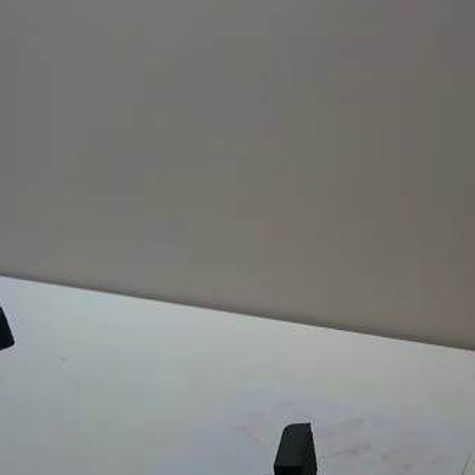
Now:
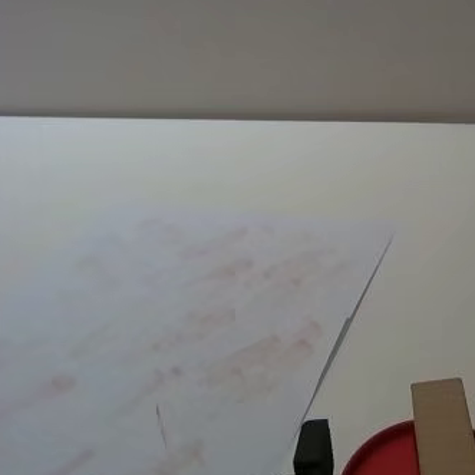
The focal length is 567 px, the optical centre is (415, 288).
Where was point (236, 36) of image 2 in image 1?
[359, 274]
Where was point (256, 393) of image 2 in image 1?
out of view
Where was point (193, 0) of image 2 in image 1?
[334, 247]
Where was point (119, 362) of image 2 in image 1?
out of view
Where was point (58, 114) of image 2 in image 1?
[194, 304]
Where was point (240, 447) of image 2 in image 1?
out of view
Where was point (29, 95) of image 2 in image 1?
[177, 288]
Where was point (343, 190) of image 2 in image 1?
[433, 399]
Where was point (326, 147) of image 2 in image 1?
[415, 362]
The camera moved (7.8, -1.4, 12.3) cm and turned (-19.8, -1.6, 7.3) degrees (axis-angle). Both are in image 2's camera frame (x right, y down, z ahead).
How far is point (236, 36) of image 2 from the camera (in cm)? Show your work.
In image 1: (359, 274)
Lens distortion: small
With the camera's turn undone = (359, 274) rotated by (19.8, 1.6, -7.3) degrees = (357, 76)
Disparity in x = 357 − 236 = 121 px
Pixels from centre = 357 − 415 = -58 px
Depth = (focal length × move right − pixels from centre × move ahead) ÷ disparity = (567 × 7.8 − (-58) × 12.3) ÷ 121 = (4422.6 − (-713.4)) ÷ 121 = 5136 ÷ 121 = 42.4 cm
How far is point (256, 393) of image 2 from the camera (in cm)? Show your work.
In image 1: out of view, so can't triangulate
Depth by eye ≈ 25.4 cm
